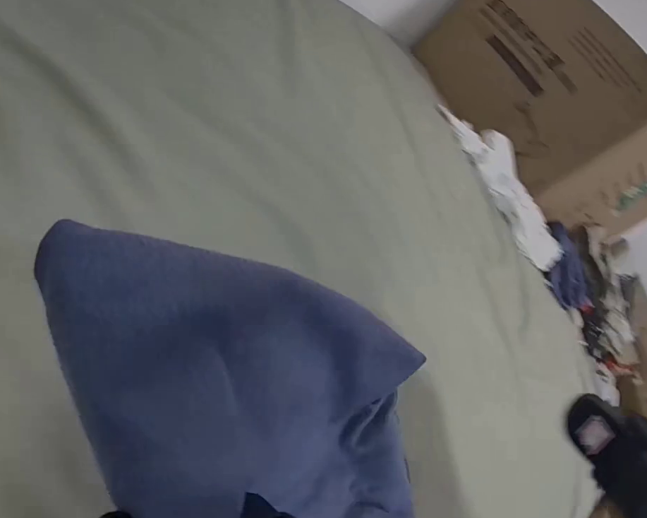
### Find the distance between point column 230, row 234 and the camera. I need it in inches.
Depth: 9.8 in.

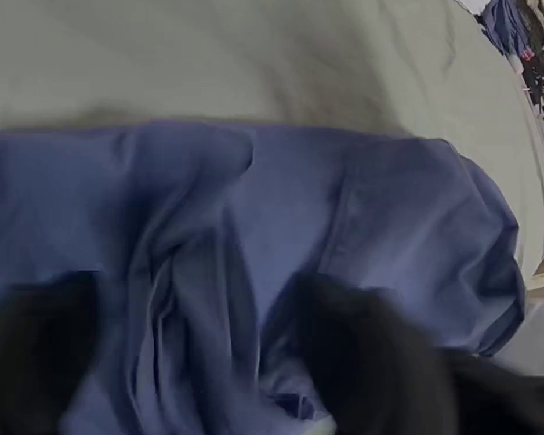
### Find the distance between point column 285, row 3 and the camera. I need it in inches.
Depth: 8.4 in.

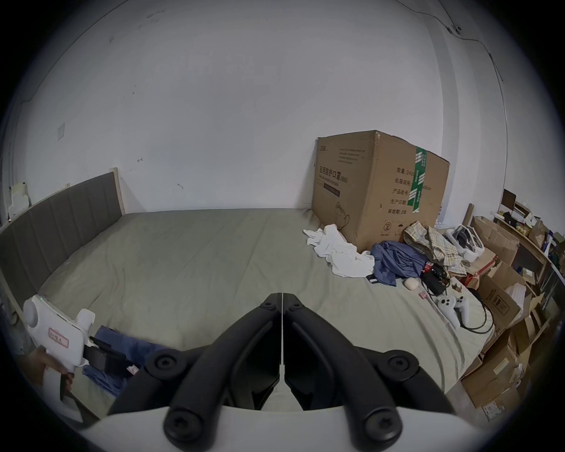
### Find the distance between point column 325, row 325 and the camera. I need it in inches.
Depth: 2.7 in.

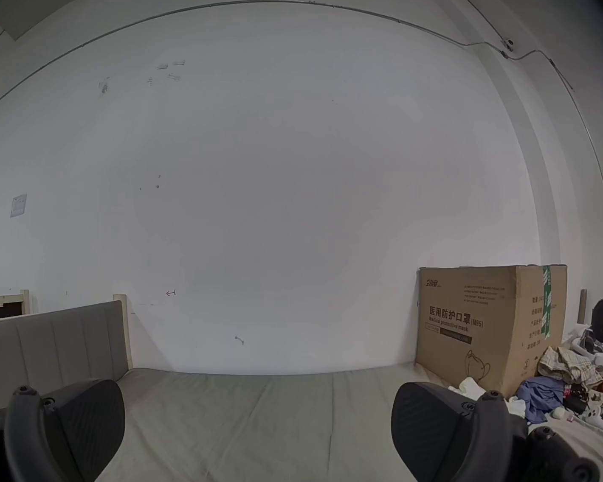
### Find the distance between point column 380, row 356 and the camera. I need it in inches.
Depth: 44.1 in.

